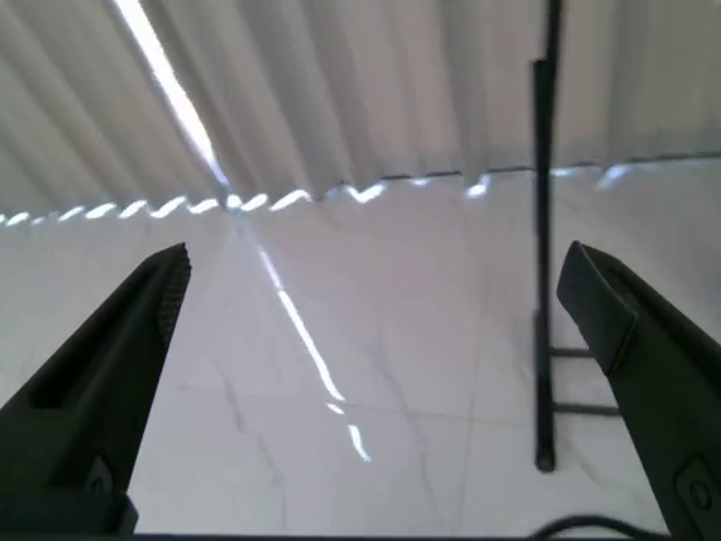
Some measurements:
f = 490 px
**Question:** Which is further into the scene, the surface at 281,295 or the surface at 5,123?
**Answer:** surface at 5,123

**Question:** Order the surface at 298,170 and the surface at 314,319 by distance to the camera: which is closest?
**Answer:** surface at 314,319

**Question:** The surface at 380,145 to the surface at 281,295, how far, in m? No need to be exact. Number only.
**Answer:** 0.6

**Question:** Distance of the surface at 143,26 from the lens, in m? No need to be exact. Number only.
**Answer:** 1.4

**Question:** Please give distance of the surface at 343,104 from the surface at 298,170. (in m) No need to be exact. Number only.
**Answer:** 0.3

**Question:** What distance separates the surface at 5,123 from the surface at 143,26, in m? No need to be exact. Number only.
**Answer:** 0.9

**Question:** Work out how far the surface at 343,104 is from the camera's viewpoint. (in m) No need to be exact. Number only.
**Answer:** 1.5

**Question:** Guess how far the surface at 380,145 is from the lens. (in m) No need to be exact. Number only.
**Answer:** 1.7

